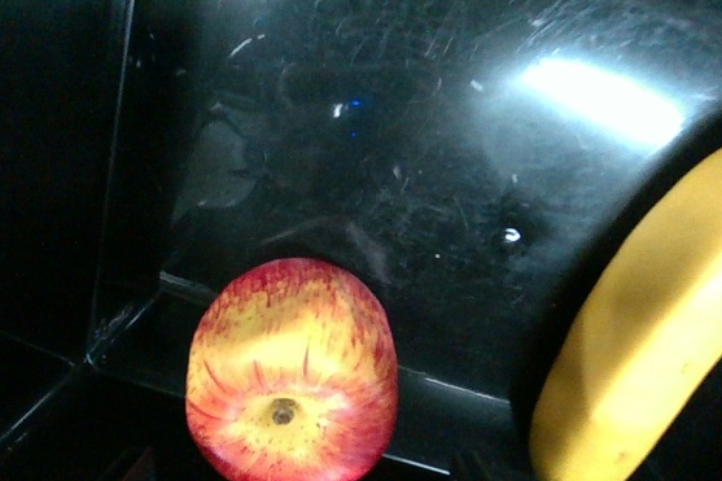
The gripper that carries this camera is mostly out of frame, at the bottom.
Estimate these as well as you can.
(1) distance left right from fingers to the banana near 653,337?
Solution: Right: 11.1 cm.
